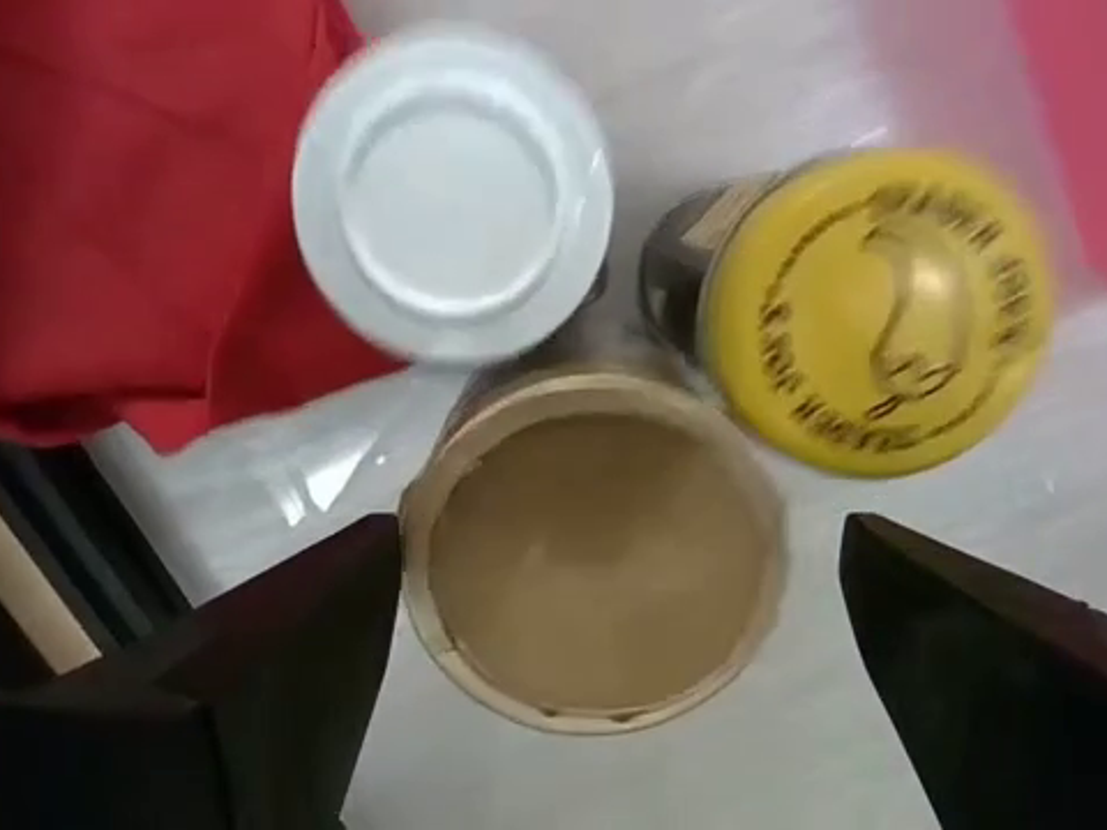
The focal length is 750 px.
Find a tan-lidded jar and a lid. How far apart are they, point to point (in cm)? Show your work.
Tan-lidded jar: pixel (593, 540), depth ≈ 11.2 cm
Lid: pixel (450, 160), depth ≈ 10.3 cm
Gap across the image ≈ 5.8 cm
Depth gap = 11.2 - 10.3 = 0.9 cm
Distance = √(gap across the image² + depth gap²) = √(5.8² + 0.9²) = 5.9 cm
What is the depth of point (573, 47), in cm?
19.7
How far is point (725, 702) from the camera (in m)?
0.249
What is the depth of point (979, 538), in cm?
23.4
